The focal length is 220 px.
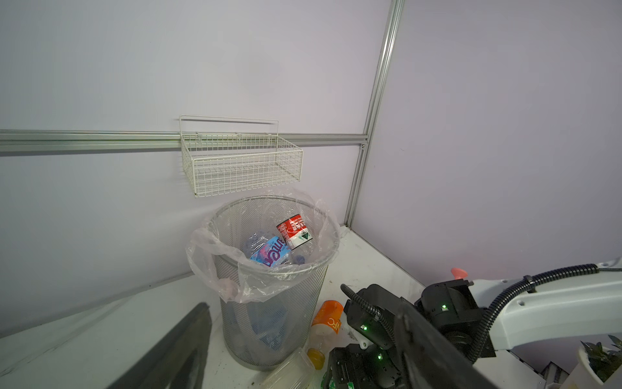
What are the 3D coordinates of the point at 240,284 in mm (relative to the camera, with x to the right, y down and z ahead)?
(-95, 128, 321)

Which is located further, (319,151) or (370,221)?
(370,221)

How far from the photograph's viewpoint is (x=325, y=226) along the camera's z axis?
467 mm

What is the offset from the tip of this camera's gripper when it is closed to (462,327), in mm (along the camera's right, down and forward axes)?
(192, 104, 171)

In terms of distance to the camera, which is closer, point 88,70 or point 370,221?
point 88,70

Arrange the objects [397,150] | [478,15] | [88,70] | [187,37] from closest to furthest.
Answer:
1. [88,70]
2. [187,37]
3. [478,15]
4. [397,150]

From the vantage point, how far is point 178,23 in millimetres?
455

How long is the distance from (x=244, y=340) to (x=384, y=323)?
287 mm

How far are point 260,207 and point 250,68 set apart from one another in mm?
338

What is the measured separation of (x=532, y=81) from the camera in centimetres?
53.2

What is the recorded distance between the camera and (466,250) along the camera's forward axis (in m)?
0.697

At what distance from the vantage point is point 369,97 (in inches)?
33.97

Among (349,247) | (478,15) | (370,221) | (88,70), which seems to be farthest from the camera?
(370,221)

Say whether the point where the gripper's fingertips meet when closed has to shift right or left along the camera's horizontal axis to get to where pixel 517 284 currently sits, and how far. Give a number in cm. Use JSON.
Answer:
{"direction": "right", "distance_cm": 26.0}

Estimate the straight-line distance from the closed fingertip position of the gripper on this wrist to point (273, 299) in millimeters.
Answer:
312

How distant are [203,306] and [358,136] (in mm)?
875

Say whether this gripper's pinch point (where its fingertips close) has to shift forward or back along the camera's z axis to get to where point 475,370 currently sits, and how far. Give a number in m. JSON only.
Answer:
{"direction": "back", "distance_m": 0.033}

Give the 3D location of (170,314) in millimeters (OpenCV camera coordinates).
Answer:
(-340, 291, 553)

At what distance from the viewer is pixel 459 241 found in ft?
2.335

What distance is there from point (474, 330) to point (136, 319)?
68.1 cm

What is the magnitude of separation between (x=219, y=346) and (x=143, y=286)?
305mm

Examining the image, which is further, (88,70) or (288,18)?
(288,18)

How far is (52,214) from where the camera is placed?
1.506 ft

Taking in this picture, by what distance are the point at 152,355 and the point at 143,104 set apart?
55.4cm

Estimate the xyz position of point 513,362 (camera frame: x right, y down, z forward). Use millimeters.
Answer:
(537, 412, 564)

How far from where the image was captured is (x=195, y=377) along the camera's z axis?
8.2 cm

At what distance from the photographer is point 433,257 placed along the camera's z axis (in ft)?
2.579
